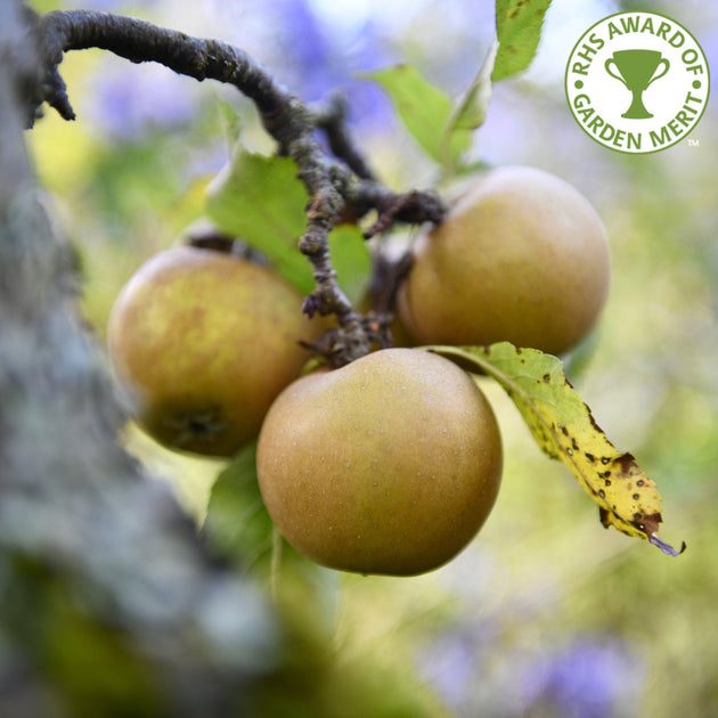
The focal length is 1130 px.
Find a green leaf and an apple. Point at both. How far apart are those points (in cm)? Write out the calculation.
Green leaf: pixel (570, 433), depth ≈ 31.3 cm
Apple: pixel (382, 462), depth ≈ 30.5 cm
Difference in the image plane ≈ 5.3 cm
Depth difference = 31.3 - 30.5 = 0.8 cm
Total distance = √(difference in the image plane² + depth difference²) = √(5.3² + 0.8²) = 5.4 cm
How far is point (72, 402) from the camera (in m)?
0.225
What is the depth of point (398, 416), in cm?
30.8
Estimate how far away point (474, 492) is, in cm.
31.6
